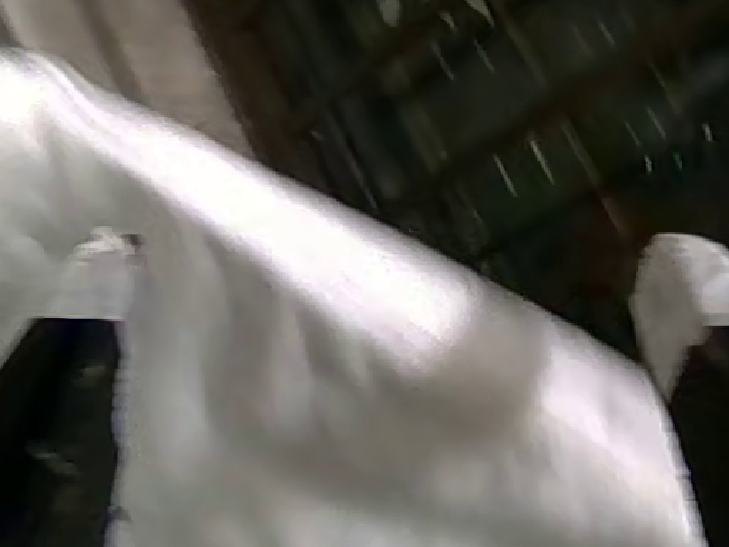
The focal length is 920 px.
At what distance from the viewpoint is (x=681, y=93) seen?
706mm

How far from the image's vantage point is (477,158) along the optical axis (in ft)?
2.72

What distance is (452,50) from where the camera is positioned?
2.713 ft

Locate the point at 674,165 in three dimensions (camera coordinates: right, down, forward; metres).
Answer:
(0.236, -0.082, 0.723)

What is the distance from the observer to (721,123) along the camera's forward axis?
693mm

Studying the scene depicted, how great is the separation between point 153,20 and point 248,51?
0.359 ft

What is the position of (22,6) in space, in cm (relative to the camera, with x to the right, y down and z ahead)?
(-41.1, -31.8, 108.8)

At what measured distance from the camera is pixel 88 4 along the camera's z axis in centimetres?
95.2

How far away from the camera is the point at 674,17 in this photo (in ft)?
2.26

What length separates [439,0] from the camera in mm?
814

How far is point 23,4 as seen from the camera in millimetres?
1088

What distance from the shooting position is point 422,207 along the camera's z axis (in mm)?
891

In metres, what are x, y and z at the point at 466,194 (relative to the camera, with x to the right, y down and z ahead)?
(0.091, -0.072, 0.858)
